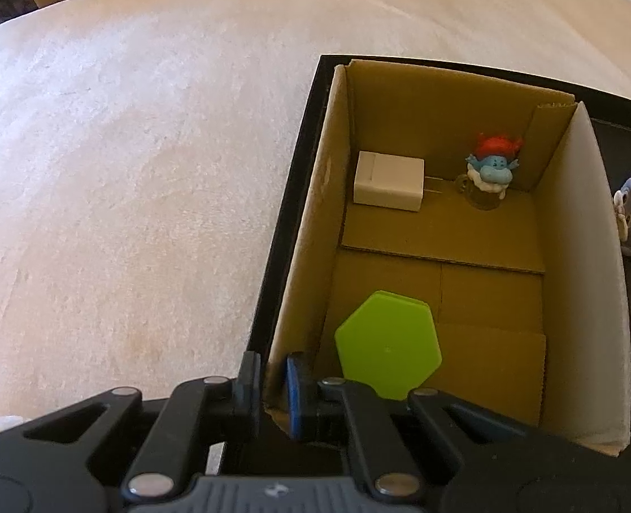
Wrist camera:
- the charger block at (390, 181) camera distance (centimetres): 27.7
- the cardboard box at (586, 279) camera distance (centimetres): 19.4
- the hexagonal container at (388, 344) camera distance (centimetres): 19.1
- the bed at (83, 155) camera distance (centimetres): 36.4
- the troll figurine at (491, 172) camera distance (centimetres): 25.4
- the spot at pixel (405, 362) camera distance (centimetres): 18.8
